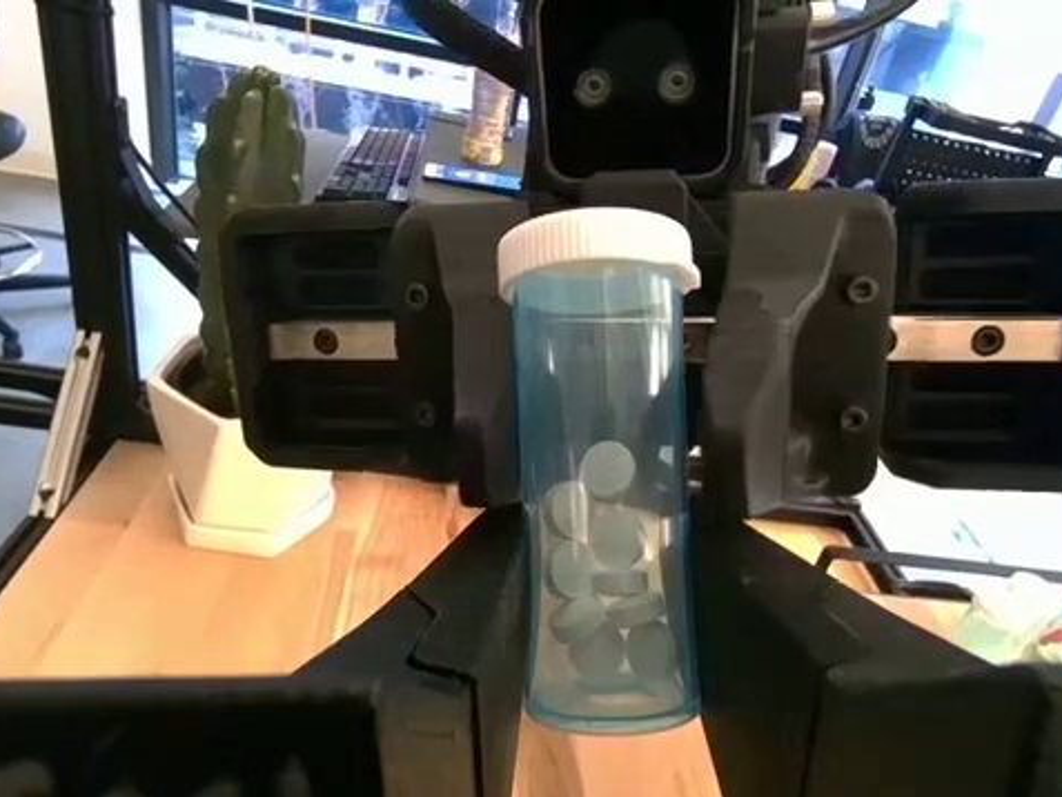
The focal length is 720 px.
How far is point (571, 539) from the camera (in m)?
0.09
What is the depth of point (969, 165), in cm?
210.5
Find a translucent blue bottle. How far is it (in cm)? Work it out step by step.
Location: (600, 274)
Edges: (598, 208), (598, 733)
Size in the image = 733 - 208 = 525 px
Actual size: about 6.6 cm
Distance = focal length * actual size / size in the image = 720 * 6.6 / 525 = 9.1 cm
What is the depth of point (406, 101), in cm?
352.5
